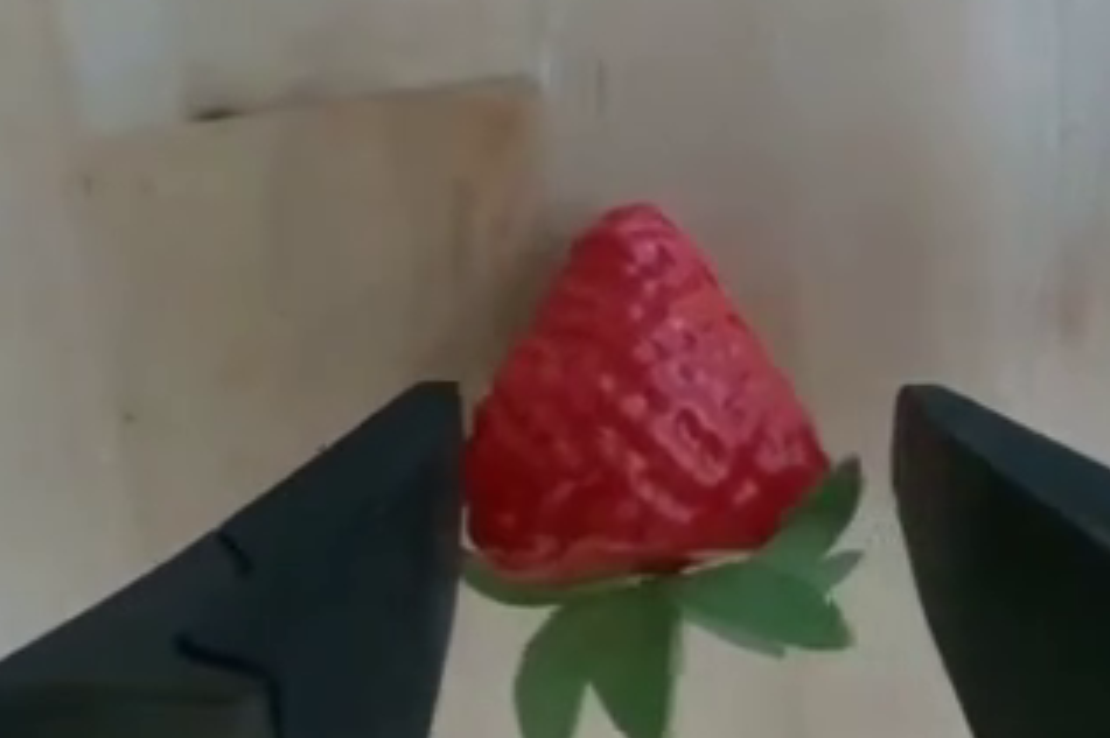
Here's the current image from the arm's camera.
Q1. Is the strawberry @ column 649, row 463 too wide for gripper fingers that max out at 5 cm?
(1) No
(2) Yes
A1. 1

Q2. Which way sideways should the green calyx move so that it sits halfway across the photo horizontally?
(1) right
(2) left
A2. 2

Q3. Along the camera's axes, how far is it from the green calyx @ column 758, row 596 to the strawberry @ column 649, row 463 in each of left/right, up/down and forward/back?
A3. 1.0 cm left; 1.3 cm up; 0.7 cm back

